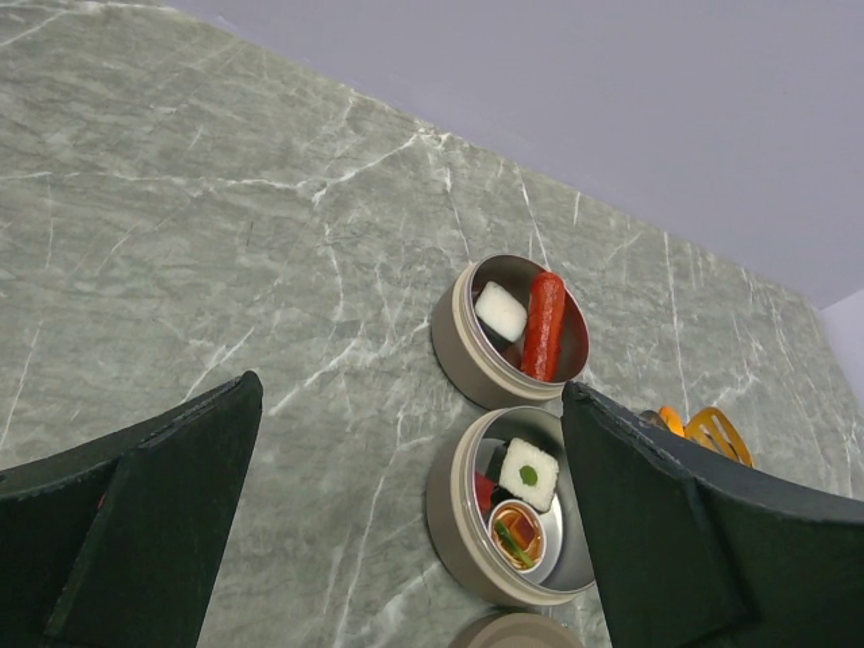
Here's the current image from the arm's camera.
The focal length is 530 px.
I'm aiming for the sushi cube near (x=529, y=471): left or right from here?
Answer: Right.
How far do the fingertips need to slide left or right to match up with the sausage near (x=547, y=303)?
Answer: 9 cm right.
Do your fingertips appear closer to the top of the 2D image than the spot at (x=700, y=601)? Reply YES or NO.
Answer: YES.
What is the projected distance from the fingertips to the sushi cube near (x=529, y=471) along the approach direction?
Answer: 7 cm.
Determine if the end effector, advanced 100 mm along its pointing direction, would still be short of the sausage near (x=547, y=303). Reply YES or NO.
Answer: YES.
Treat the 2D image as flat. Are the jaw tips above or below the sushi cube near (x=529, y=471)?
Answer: Above.
